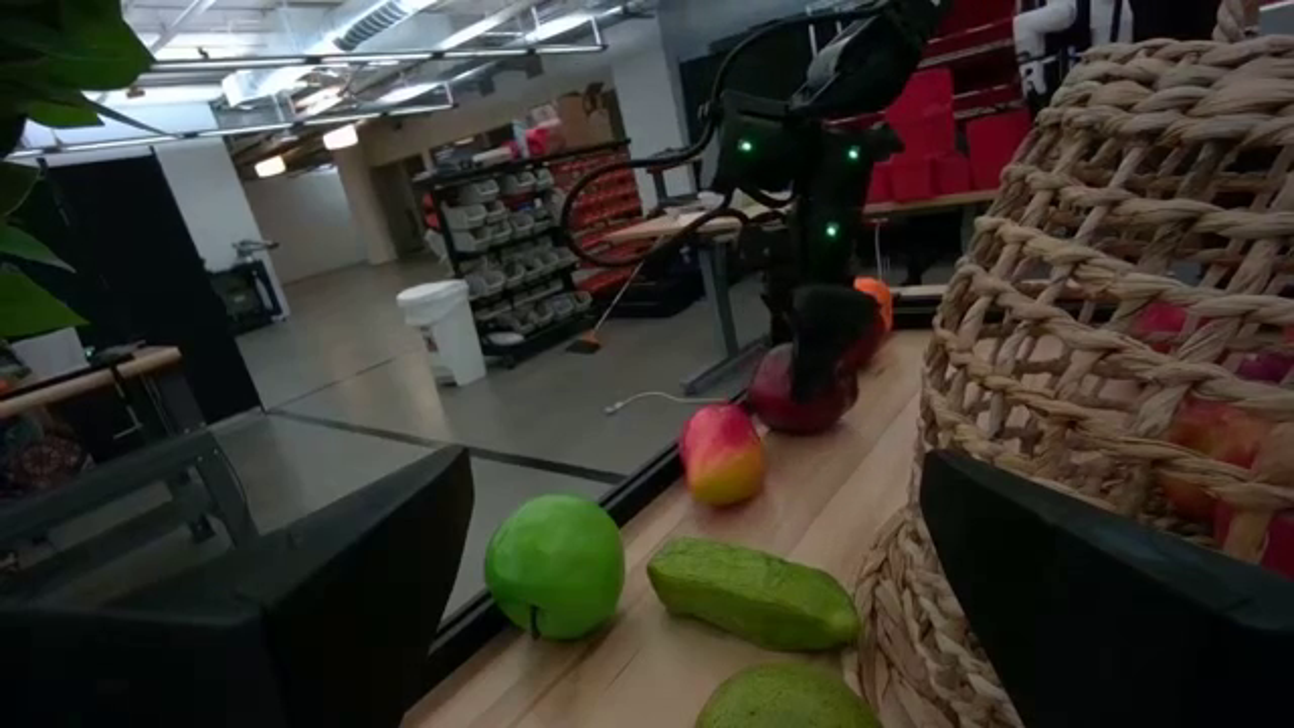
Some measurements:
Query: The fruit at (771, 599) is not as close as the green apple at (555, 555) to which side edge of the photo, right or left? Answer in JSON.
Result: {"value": "left"}
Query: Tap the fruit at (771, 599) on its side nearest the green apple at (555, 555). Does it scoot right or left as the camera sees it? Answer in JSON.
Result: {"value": "right"}
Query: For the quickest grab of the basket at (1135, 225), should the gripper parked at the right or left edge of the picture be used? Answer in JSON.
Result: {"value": "right"}
